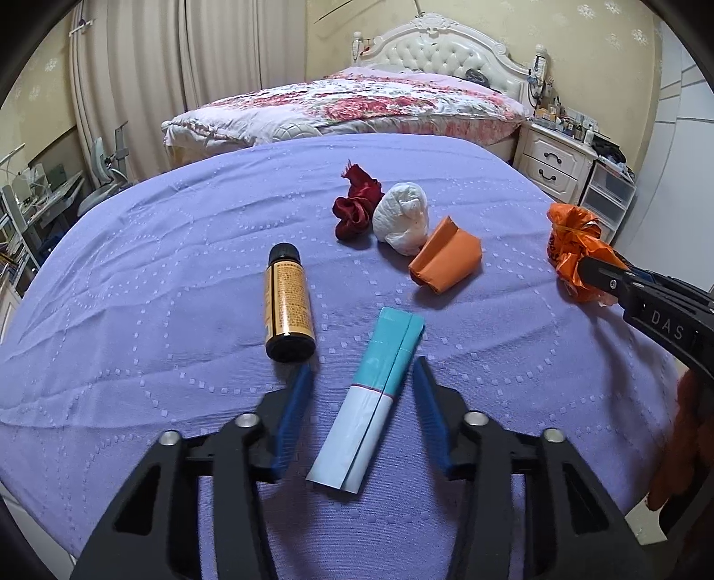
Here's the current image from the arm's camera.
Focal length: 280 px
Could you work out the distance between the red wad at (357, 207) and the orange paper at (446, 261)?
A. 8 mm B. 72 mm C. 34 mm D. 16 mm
B.

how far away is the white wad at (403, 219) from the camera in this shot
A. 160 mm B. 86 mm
A.

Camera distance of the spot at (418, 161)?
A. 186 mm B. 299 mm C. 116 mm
B.

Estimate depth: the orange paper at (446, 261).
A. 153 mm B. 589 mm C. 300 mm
A.

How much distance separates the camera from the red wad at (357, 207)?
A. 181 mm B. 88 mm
A.

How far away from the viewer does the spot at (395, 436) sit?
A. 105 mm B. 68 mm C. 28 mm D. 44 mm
A.

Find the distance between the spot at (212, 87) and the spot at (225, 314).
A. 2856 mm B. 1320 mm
A.

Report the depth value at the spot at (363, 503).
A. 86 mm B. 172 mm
A.

